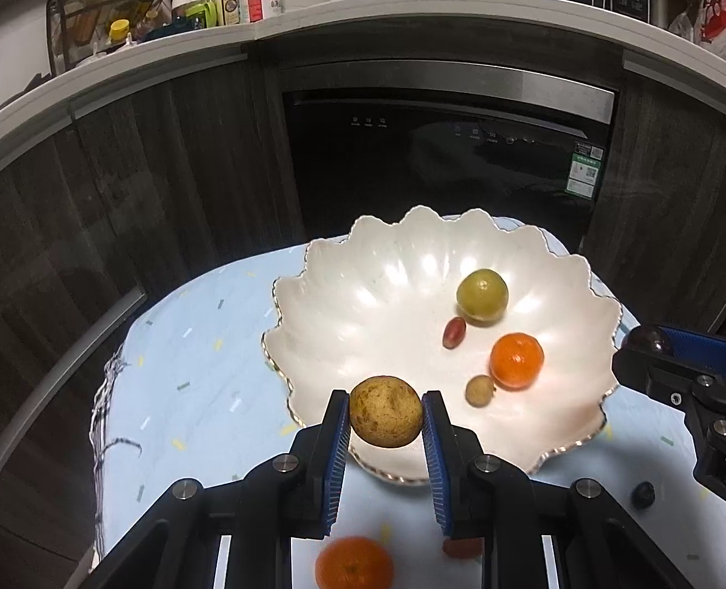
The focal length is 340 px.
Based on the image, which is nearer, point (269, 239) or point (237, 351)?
point (237, 351)

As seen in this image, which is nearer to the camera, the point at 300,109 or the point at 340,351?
the point at 340,351

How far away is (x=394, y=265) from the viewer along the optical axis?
0.35m

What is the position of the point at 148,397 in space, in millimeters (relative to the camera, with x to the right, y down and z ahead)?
(-210, 96, 268)

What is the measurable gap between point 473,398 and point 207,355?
0.824 feet

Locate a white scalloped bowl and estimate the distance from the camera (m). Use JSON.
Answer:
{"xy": [378, 293], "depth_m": 0.336}

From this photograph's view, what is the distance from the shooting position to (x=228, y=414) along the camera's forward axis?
257 mm

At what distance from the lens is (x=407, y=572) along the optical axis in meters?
0.16

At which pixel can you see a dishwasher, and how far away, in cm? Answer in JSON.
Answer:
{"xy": [444, 161], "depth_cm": 51.6}

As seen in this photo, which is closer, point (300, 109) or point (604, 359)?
point (604, 359)

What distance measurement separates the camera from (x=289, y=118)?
0.62 metres

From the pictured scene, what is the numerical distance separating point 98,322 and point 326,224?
1.719 feet

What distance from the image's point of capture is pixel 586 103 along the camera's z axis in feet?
1.08

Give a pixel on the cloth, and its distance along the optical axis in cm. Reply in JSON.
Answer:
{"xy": [191, 381], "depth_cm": 28.4}

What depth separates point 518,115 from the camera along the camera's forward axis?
40.5 centimetres

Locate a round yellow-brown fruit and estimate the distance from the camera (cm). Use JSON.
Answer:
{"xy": [385, 417], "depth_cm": 10.2}

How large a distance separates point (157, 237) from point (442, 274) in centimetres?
48.3

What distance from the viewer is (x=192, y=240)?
1.908 feet

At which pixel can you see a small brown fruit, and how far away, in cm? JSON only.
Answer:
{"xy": [479, 390], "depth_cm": 23.0}

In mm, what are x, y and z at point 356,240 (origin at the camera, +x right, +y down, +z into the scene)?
(-7, -54, 337)

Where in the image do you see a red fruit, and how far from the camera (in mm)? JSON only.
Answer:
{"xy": [462, 546], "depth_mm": 157}

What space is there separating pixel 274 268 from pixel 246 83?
1.416 ft

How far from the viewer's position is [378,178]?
60.9 centimetres
